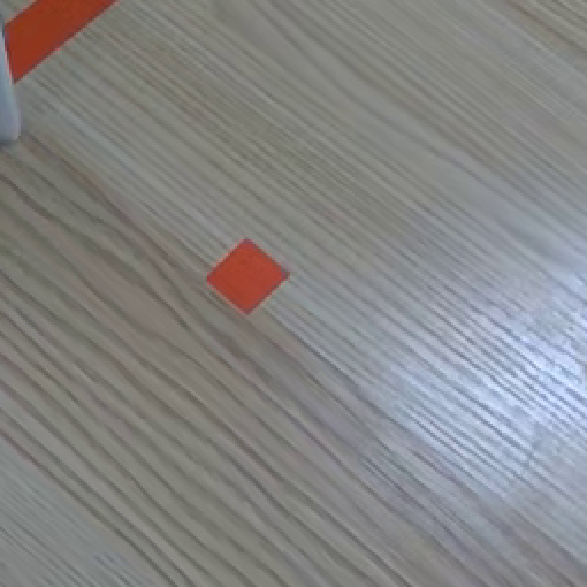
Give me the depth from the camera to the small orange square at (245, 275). Close to 31 centimeters.
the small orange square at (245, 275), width Just about 2 centimeters.
